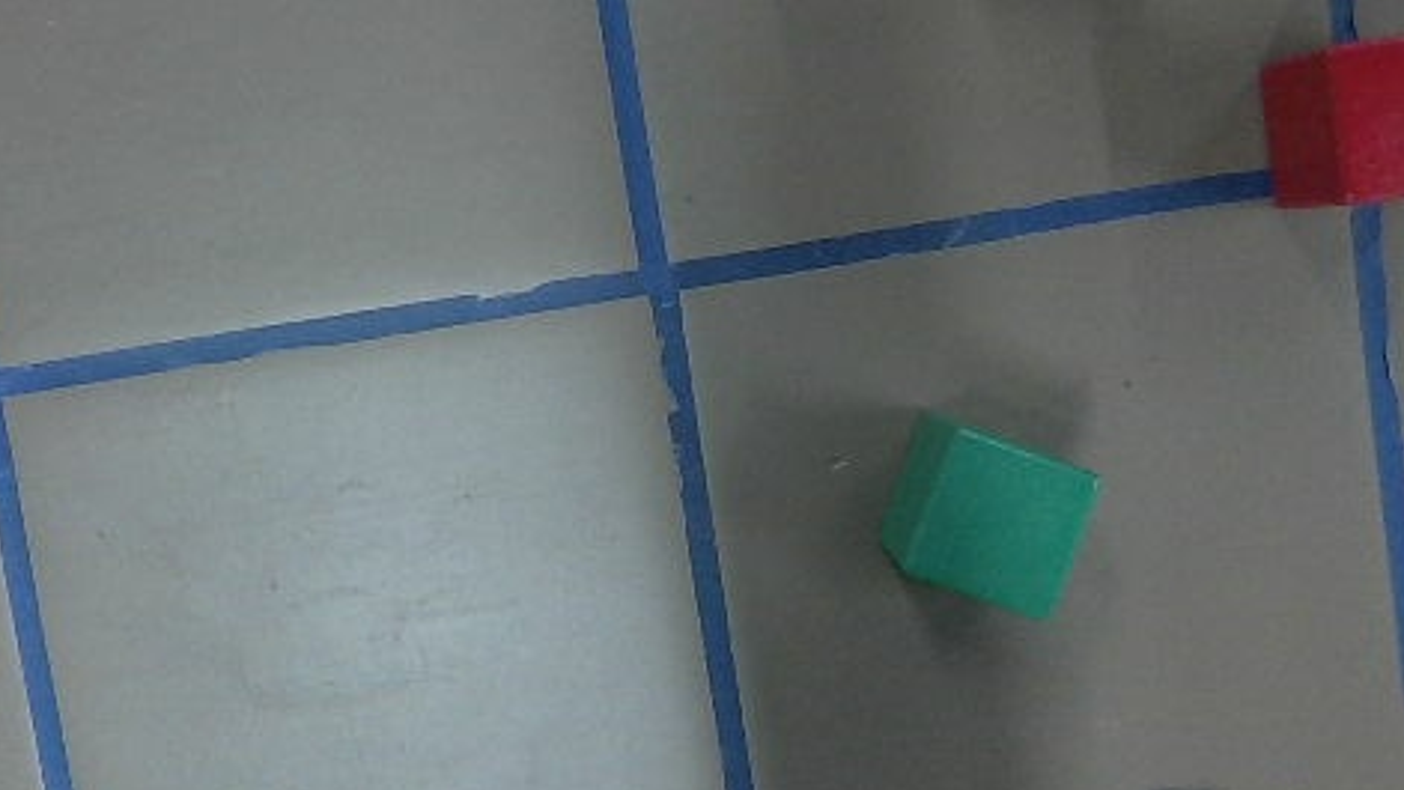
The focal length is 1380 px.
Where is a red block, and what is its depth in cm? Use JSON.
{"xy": [1375, 120], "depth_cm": 41.9}
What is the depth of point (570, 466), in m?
0.48
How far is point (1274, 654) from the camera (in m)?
0.48
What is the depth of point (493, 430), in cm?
48.0
